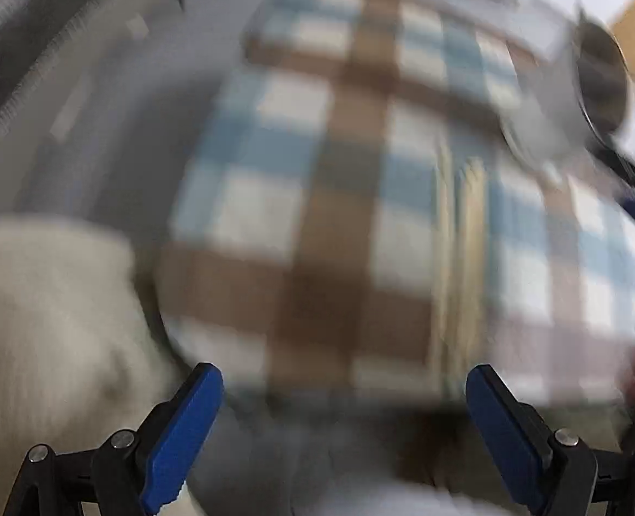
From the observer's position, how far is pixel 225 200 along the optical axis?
0.825 feet

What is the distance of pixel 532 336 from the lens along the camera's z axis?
251mm

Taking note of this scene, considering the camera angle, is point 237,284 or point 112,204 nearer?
point 237,284

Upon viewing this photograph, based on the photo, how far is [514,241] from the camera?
27.8 cm

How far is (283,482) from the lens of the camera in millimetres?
424

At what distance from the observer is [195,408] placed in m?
0.090

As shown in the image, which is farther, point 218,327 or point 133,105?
point 133,105

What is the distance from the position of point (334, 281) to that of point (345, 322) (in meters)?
0.031

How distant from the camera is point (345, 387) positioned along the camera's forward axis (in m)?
0.220

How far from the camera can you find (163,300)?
222 mm

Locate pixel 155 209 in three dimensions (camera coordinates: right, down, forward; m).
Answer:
(-0.319, -0.098, 0.605)

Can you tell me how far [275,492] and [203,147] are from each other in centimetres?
47.1

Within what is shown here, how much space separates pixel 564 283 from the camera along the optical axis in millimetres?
274

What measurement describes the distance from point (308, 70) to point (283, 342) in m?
0.265

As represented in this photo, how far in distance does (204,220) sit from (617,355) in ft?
1.484

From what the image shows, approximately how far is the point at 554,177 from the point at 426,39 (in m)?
0.244

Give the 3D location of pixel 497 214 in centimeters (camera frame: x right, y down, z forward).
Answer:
(16.9, -4.4, 28.5)

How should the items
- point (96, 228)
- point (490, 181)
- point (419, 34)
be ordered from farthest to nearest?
1. point (96, 228)
2. point (419, 34)
3. point (490, 181)

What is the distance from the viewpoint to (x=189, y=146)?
25.85 inches

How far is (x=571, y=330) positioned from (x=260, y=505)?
0.481 metres

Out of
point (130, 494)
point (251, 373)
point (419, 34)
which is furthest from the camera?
point (419, 34)

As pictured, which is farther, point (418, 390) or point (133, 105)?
point (133, 105)

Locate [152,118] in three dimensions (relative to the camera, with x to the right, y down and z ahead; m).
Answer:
(-0.386, -0.327, 0.668)
